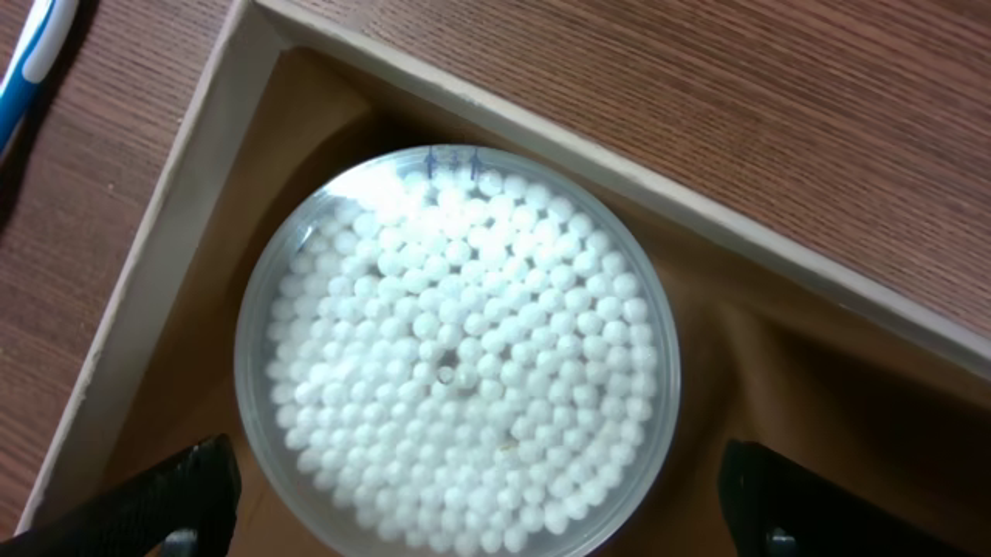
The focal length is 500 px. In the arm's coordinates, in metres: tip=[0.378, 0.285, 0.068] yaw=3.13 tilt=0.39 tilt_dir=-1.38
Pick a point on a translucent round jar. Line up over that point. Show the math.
Translucent round jar: pixel (456, 350)
Going straight down, the gripper lands at: (489, 461)
Offset right in the picture ≈ -0.006 m
Offset up in the picture ≈ 0.022 m
Picture right, in the arm's axes = (cos(yaw), sin(yaw)) = (cos(3.13), sin(3.13)) = (-1.000, 0.012)
Picture up, in the arm's axes = (-sin(yaw), cos(yaw)) = (-0.012, -1.000)
Move = offset right × picture right + offset up × picture up = -0.006 × (-1.000, 0.012) + 0.022 × (-0.012, -1.000) = (0.006, -0.022) m
Goal = tip + move = (0.378, 0.285) + (0.006, -0.022) = (0.384, 0.263) m
Length of the move = √(0.006² + (-0.022)²) = 0.023 m
Lined up to begin with (within 0.02 m)? 0.023 ≥ 0.02, so no
